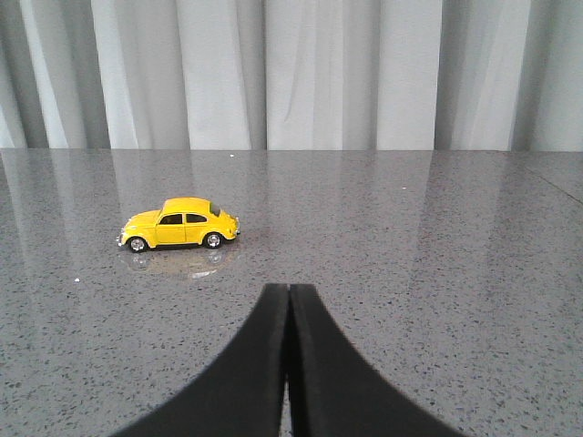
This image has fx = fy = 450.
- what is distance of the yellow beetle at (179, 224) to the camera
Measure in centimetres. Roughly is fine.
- 41 cm
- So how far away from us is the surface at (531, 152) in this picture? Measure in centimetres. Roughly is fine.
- 73 cm
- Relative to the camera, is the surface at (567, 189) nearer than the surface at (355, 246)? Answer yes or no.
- no
